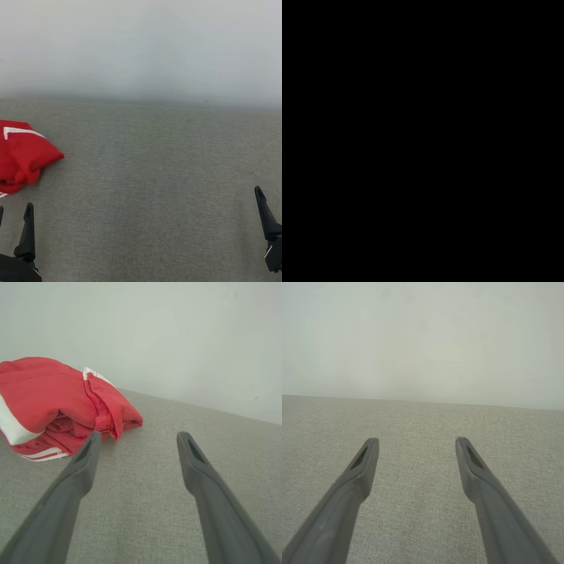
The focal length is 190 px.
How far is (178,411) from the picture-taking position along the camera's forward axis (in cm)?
38.0

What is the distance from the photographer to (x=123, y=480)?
8.89 inches

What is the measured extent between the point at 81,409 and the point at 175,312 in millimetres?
412

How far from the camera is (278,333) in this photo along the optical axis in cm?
48.6

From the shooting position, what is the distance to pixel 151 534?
0.615 ft

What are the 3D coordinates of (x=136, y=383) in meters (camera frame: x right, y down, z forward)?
(-0.013, -0.122, 0.589)

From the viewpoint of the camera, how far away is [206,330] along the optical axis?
49.5 cm

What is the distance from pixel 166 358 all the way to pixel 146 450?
356 mm

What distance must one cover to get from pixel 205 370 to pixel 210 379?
3.5 cm

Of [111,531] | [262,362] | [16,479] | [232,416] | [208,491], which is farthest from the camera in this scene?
[262,362]

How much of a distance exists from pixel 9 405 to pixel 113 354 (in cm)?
42.2

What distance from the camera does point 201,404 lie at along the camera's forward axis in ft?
2.010

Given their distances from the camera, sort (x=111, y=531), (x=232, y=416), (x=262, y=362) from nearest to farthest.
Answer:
(x=111, y=531) → (x=232, y=416) → (x=262, y=362)

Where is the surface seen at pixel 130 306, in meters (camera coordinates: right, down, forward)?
(-0.027, -0.299, 0.475)

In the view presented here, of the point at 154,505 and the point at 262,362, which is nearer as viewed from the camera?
the point at 154,505

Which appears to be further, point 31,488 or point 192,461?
point 31,488

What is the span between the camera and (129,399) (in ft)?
1.264

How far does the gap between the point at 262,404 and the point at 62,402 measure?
62.1 centimetres

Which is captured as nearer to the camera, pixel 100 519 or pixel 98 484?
pixel 100 519

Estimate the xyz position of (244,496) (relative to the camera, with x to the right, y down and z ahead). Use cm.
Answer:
(12.8, 9.0, 23.9)

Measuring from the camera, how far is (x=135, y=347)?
20.89 inches

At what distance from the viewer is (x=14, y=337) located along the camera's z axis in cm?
53.4

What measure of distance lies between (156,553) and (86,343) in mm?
525
